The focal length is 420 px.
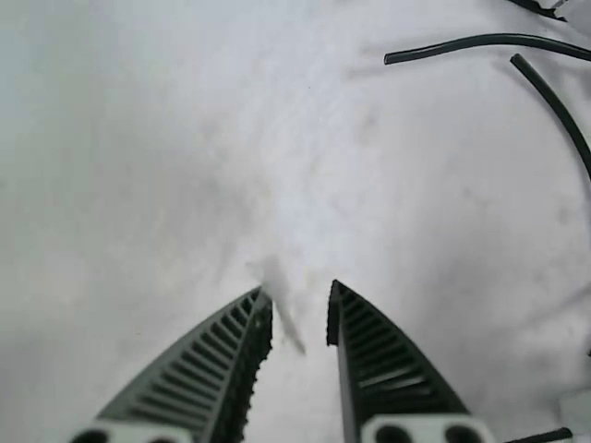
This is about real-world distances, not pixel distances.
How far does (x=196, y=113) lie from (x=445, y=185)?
0.396ft

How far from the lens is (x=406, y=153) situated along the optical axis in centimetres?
19.9

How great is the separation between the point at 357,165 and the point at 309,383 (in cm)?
9.9

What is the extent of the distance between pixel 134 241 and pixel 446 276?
0.142 metres

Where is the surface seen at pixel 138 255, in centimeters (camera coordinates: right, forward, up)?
(-6.3, 17.9, -1.7)

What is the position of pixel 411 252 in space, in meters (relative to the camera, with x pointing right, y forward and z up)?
(0.059, 0.196, -0.017)

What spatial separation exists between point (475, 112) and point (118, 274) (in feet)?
0.594

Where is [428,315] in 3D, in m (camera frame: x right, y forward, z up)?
(0.066, 0.195, -0.046)

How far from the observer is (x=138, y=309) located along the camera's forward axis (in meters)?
0.178

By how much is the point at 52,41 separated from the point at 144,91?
43 mm

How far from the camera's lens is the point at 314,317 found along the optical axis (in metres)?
0.188

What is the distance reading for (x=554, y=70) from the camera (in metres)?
0.212

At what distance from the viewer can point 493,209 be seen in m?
0.203

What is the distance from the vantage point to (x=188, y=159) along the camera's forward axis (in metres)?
0.185

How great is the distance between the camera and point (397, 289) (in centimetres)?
19.4

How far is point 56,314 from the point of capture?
0.173 metres

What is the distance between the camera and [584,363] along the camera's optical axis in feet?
0.673

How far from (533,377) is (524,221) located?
2.94 inches
